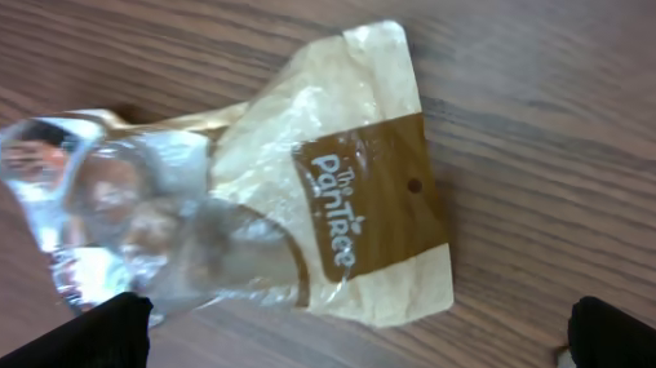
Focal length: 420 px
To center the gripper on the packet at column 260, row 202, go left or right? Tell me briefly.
Looks like left.

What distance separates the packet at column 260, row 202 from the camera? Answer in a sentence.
The depth is 20.6 cm.

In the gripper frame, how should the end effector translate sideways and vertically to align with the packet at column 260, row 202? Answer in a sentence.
It's 5.4 cm to the left and 3.2 cm down.

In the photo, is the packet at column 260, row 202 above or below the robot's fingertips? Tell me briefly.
In the photo, the packet at column 260, row 202 is above the robot's fingertips.

